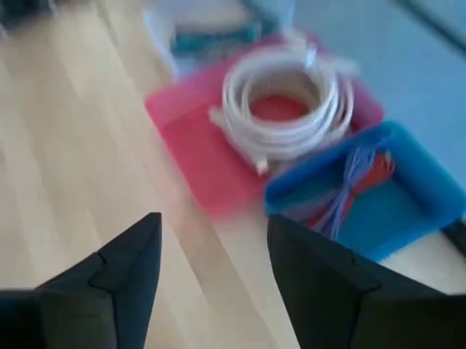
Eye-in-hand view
how much to nudge the hand left or right for the blue plastic bin at 408,207
1) right 26.6 cm
2) left 26.6 cm

1

How far forward is the blue plastic bin at 408,207, measured from the fingertips along where the gripper points?
1) 13.2 cm
2) 25.5 cm

2

